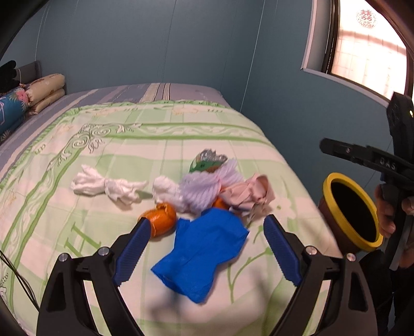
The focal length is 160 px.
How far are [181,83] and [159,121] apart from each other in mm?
1146

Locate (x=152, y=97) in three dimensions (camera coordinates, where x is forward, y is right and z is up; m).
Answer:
(0.898, -0.350, 0.506)

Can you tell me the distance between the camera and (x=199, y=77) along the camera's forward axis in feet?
4.455

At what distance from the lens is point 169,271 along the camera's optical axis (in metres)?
0.147

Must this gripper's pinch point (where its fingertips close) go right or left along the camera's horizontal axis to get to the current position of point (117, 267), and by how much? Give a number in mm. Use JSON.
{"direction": "left", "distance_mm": 45}

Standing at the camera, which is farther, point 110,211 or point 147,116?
point 147,116

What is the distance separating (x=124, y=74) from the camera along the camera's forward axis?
1.198 meters

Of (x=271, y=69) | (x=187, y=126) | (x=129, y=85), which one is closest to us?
(x=187, y=126)

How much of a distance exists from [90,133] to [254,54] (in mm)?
1611

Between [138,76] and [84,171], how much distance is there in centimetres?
146.1

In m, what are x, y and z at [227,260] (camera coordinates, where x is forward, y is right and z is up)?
(0.168, 0.024, -0.100)

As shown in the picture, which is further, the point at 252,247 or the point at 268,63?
the point at 268,63

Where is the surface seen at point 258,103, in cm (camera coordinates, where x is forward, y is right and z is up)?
(126.0, 45.3, 64.5)

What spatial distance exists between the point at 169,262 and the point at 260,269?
0.125 metres

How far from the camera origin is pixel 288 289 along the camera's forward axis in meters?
0.158

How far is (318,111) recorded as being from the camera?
624 millimetres

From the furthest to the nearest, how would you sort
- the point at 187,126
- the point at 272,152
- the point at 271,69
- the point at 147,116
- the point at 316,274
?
the point at 271,69, the point at 147,116, the point at 187,126, the point at 272,152, the point at 316,274

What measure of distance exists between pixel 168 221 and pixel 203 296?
114mm

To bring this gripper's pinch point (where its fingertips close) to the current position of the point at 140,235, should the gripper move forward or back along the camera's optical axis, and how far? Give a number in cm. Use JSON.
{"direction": "back", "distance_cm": 3.6}

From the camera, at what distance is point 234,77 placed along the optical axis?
4.549 feet

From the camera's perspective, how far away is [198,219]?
0.206 m

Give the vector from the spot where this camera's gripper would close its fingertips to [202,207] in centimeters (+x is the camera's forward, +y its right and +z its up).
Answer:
(8.3, -0.6, -0.8)

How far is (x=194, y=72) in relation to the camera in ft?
4.321

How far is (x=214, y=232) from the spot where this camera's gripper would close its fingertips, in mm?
72

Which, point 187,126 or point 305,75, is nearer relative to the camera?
point 187,126

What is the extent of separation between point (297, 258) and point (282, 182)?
0.287 meters

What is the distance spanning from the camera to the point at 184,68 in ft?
4.178
